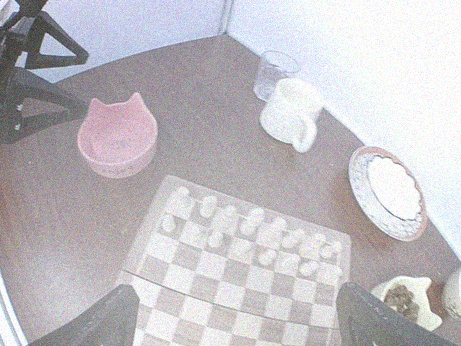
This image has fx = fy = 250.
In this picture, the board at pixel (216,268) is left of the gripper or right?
left
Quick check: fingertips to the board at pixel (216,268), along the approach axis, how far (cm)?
about 14.2 cm
